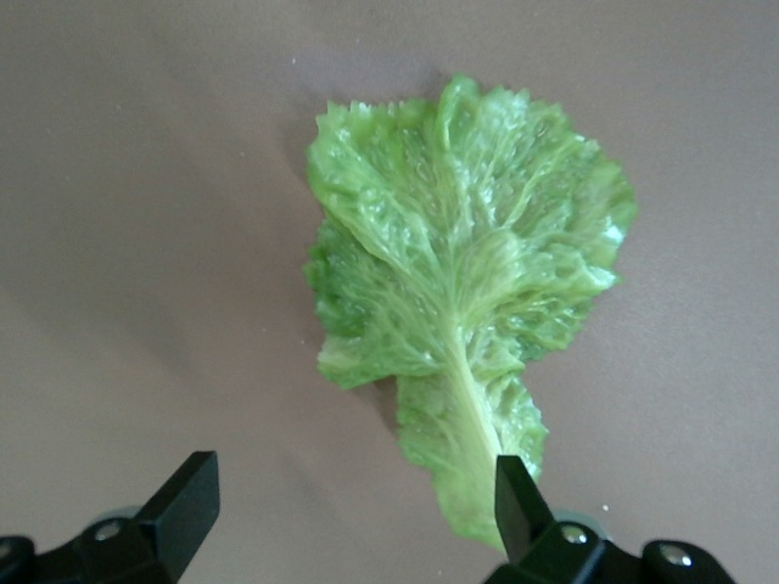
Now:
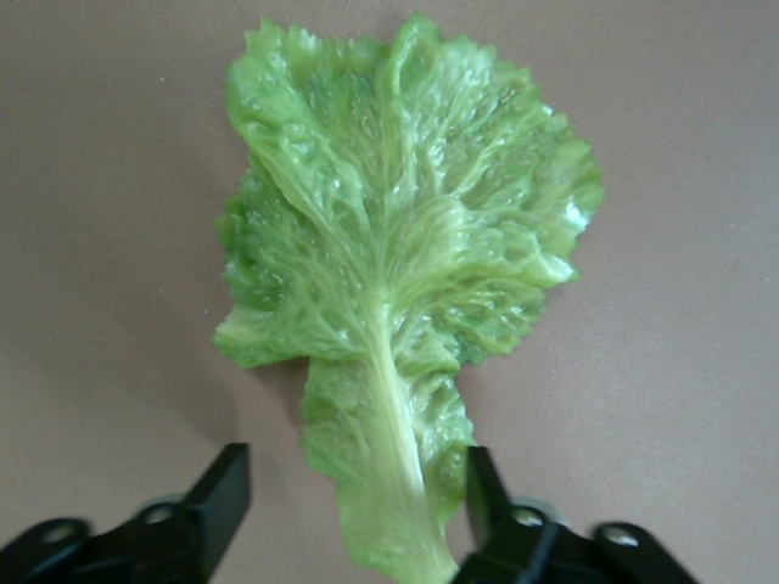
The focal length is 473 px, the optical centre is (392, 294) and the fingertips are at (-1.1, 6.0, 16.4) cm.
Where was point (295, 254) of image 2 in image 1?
[373, 288]
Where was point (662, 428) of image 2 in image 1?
[710, 398]
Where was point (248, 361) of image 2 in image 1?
[350, 384]
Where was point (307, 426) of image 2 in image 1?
[402, 429]
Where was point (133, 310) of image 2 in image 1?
[243, 348]
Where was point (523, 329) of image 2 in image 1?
[576, 326]
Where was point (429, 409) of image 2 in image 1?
[502, 404]
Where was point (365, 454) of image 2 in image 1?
[456, 449]
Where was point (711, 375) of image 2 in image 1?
[749, 347]
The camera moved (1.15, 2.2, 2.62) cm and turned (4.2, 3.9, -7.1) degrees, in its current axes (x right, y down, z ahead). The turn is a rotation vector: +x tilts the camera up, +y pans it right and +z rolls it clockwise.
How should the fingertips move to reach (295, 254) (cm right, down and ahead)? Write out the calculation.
Same point in image 1: (373, 288)
Lens distortion: small
With the camera's turn undone = (373, 288) rotated by (-4.2, -3.9, 7.1) degrees = (339, 318)
Parallax in y = 318 − 254 = 64 px
Pixels from centre = 318 − 294 = 24 px
Depth = (focal length × move down − pixels from centre × move ahead) ÷ parallax = (473 × 2.2 − 24 × 2.62) ÷ 64 = (1040.6 − 62.88) ÷ 64 = 977.72 ÷ 64 = 15.3 cm
Right of the camera = (x − centre x) × depth ÷ focal length = (295 − 392) × 15.3 ÷ 473 = -3.1 cm
Down from the camera = (y − centre y) × depth ÷ focal length = (254 − 294) × 15.3 ÷ 473 = -1.3 cm
From the fingertips = (right, down, depth) − fingertips = (-3.1, -1.3, 15.3) − (-1.1, 6.0, 16.4) = (-2.0, -7.3, -1.1) cm
Between the fingers? no
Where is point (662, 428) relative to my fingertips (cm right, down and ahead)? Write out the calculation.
Same point in image 1: (710, 398)
Lens distortion: small
With the camera's turn undone = (710, 398) rotated by (-4.2, -3.9, 7.1) degrees = (655, 466)
Parallax in y = 466 − 428 = 38 px
Pixels from centre = 466 − 294 = 172 px
Depth = (focal length × move down − pixels from centre × move ahead) ÷ parallax = (473 × 2.2 − 172 × 2.62) ÷ 38 = (1040.6 − 450.64) ÷ 38 = 589.96 ÷ 38 = 15.5 cm
Right of the camera ≈ 9.0 cm
Down from the camera ≈ 4.5 cm
From the fingertips = (right, down, depth) − fingertips = (9.0, 4.5, 15.5) − (-1.1, 6.0, 16.4) = (10.1, -1.5, -0.9) cm
Between the fingers? no
